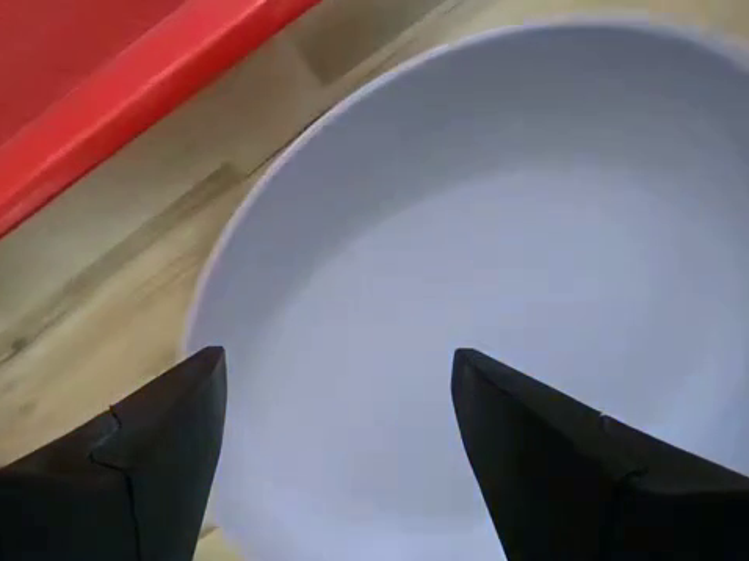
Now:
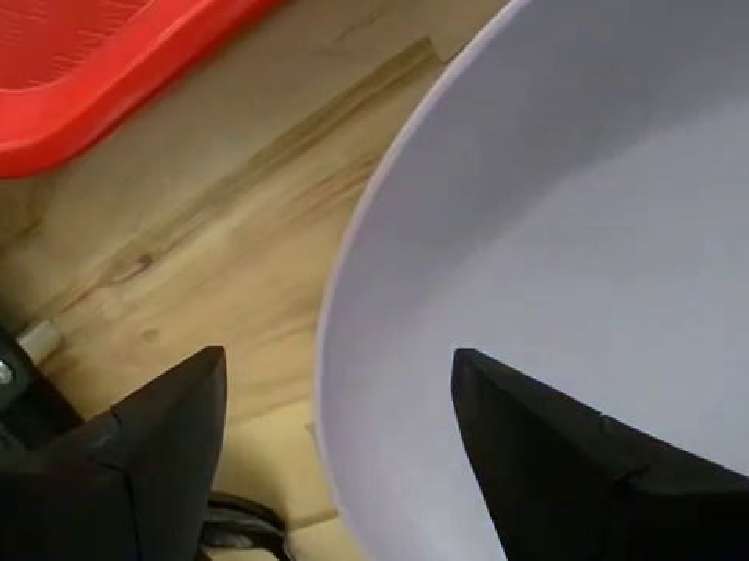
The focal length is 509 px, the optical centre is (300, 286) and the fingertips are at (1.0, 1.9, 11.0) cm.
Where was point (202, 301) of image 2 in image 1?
[71, 374]
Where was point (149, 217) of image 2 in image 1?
[17, 310]
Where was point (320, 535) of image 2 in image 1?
[204, 550]
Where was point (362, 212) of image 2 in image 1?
[209, 275]
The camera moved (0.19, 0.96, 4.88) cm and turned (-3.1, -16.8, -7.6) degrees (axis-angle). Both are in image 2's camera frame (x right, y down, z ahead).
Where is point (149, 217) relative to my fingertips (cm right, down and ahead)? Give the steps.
Same point in image 1: (17, 310)
Lens distortion: small
With the camera's turn undone = (17, 310) rotated by (3.1, 16.8, 7.6) degrees = (190, 257)
Shift in x = 190 - 149 = 41 px
Pixels from centre = 190 - 300 = -110 px
Depth = (focal length × move right - pixels from centre × move ahead) / shift = (509 × 0.19 - (-110) × 4.88) / 41 = (96.71 - (-536.8)) / 41 = 633.51 / 41 = 15.5 cm
Right of the camera = (x - centre x) × depth / focal length = (149 - 300) × 15.5 / 509 = -4.6 cm
Down from the camera = (y - centre y) × depth / focal length = (217 - 286) × 15.5 / 509 = -2.1 cm
From the fingertips = (right, down, depth) - fingertips = (-4.6, -2.1, 15.5) - (1.0, 1.9, 11.0) = (-5.6, -4.0, 4.5) cm
Between the fingers? no
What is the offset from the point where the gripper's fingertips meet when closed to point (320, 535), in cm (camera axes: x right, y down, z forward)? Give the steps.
Same point in image 1: (204, 550)
Lens distortion: small
With the camera's turn undone = (204, 550) rotated by (3.1, 16.8, 7.6) degrees = (324, 506)
Shift in y = 506 - 535 = -29 px
Pixels from centre = 506 - 286 = 220 px
Depth = (focal length × move down - pixels from centre × move ahead) / shift = (509 × 0.96 - 220 × 4.88) / (-29) = (488.64 - 1073.6) / (-29) = -584.96 / (-29) = 20.2 cm
Right of the camera = (x - centre x) × depth / focal length = (320 - 300) × 20.2 / 509 = 0.8 cm
Down from the camera = (y - centre y) × depth / focal length = (535 - 286) × 20.2 / 509 = 9.9 cm
From the fingertips = (right, down, depth) - fingertips = (0.8, 9.9, 20.2) - (1.0, 1.9, 11.0) = (-0.2, 8.0, 9.2) cm
Between the fingers? no
